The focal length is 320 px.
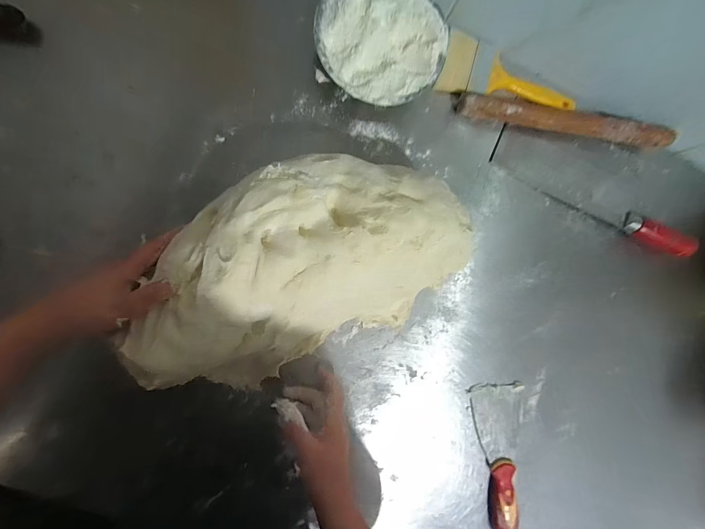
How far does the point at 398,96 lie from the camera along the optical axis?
0.366 meters

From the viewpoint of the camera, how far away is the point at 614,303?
456 millimetres

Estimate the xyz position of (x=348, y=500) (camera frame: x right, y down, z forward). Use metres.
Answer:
(-0.005, 0.228, 0.305)

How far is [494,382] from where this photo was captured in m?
0.419

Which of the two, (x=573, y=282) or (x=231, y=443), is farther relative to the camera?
(x=573, y=282)

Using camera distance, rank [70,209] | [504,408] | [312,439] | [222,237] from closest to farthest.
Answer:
[222,237] → [312,439] → [70,209] → [504,408]

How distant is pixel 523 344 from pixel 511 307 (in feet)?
0.177

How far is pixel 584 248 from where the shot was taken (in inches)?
17.39

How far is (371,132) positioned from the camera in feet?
1.323

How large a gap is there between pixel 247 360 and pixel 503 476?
363mm

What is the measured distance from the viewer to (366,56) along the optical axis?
0.370m

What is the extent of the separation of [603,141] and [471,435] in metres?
0.442

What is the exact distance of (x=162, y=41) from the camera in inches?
16.29

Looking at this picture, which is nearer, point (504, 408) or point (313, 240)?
point (313, 240)

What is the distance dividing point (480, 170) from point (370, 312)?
24.5cm

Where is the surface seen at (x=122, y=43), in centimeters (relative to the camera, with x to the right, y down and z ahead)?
(-28.1, -27.0, 38.2)

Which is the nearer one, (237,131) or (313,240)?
(313,240)

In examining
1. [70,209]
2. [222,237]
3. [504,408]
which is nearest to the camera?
[222,237]

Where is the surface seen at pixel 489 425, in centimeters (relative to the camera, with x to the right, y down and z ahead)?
(18.0, 21.2, 41.8)

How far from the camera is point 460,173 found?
41.9 centimetres

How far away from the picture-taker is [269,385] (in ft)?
1.241

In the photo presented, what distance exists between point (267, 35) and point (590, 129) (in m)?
0.490

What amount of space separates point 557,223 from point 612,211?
7.8 centimetres
